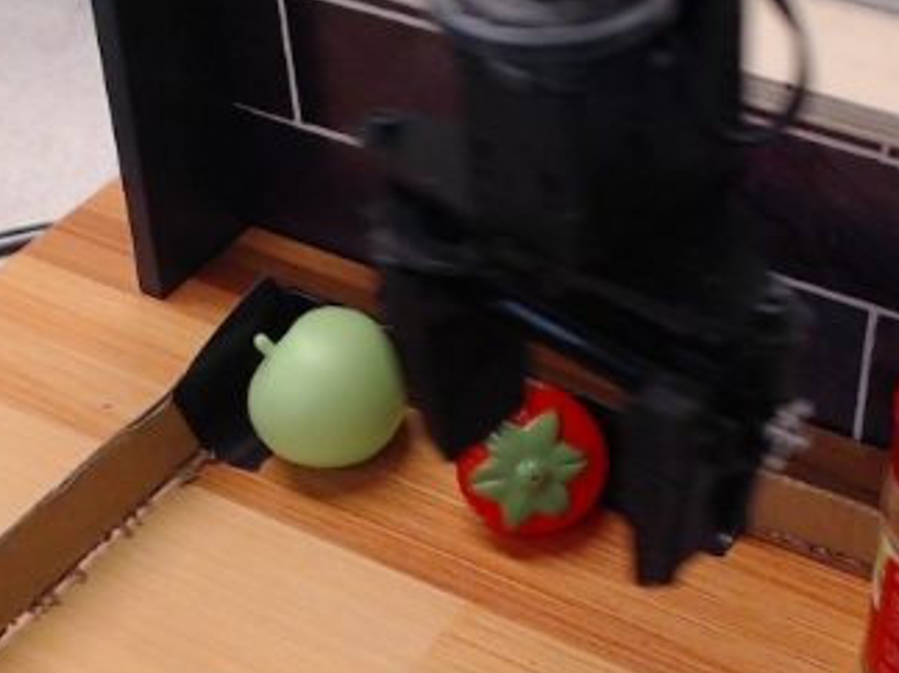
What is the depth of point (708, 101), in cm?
29.2
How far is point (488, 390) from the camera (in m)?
0.355
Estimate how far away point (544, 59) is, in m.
0.257
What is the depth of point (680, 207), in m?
0.301
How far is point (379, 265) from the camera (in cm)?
32.5
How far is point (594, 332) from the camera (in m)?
0.306
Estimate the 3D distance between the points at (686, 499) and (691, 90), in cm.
7.0
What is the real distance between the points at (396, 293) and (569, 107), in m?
0.071
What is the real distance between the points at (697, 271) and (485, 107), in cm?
4.5
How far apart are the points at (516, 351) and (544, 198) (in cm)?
7.4
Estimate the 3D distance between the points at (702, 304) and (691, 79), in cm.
3.9
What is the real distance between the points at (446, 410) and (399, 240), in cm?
3.9
